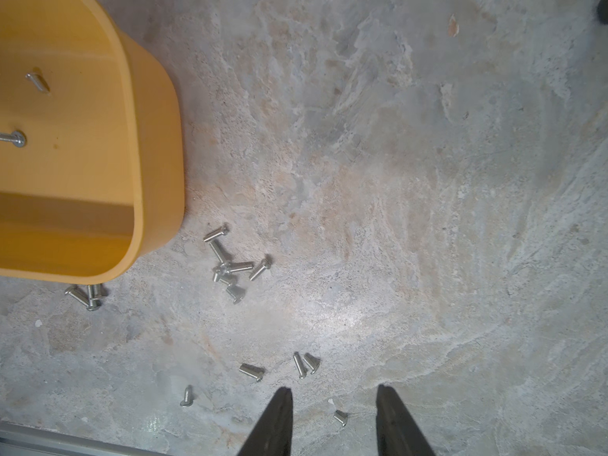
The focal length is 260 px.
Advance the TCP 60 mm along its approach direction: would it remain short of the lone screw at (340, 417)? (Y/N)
Y
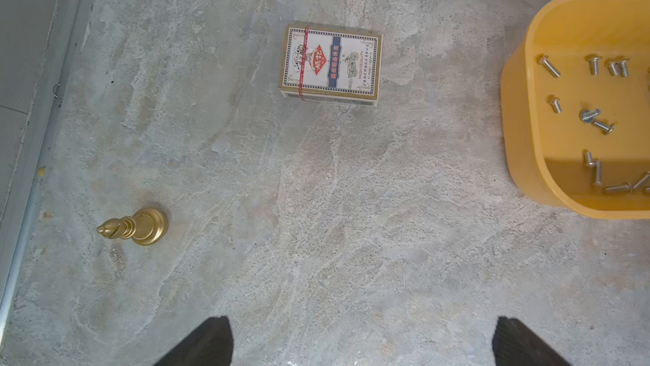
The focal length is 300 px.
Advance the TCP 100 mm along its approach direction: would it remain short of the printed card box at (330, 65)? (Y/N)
Y
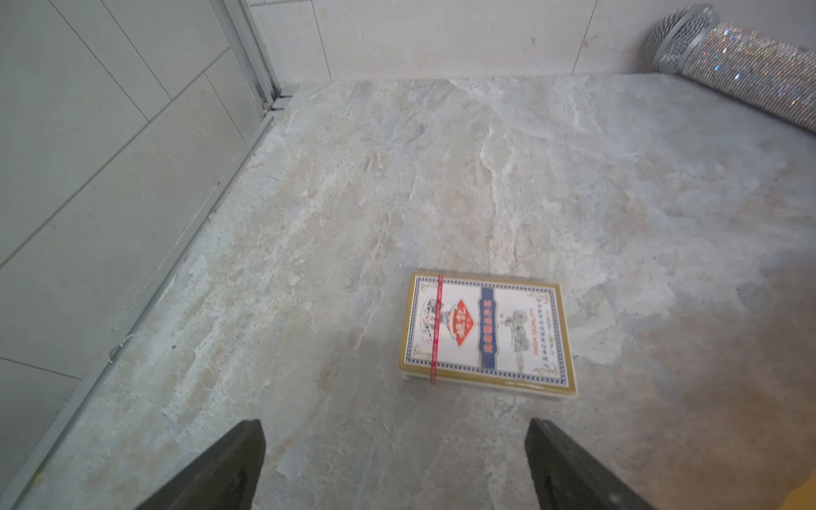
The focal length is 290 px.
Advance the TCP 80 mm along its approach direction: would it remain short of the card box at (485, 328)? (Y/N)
N
